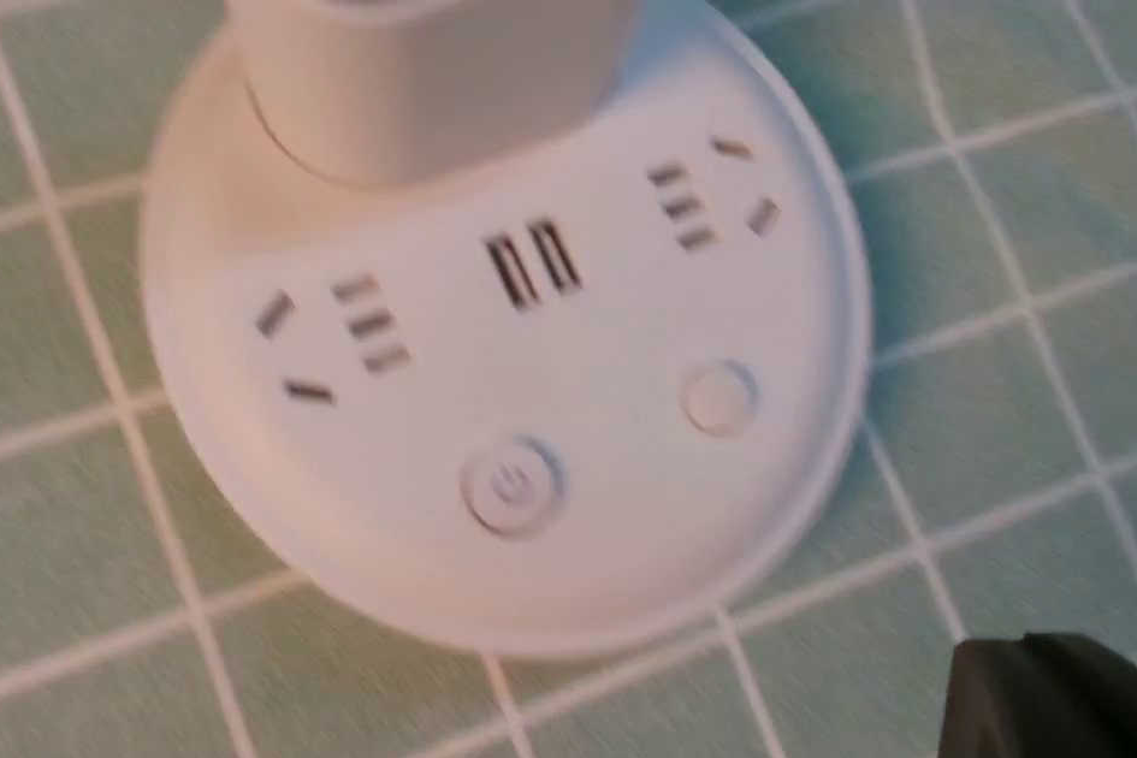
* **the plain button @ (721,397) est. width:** 12 millimeters
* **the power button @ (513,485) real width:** 15 millimeters
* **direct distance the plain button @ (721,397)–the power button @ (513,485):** 39 millimeters
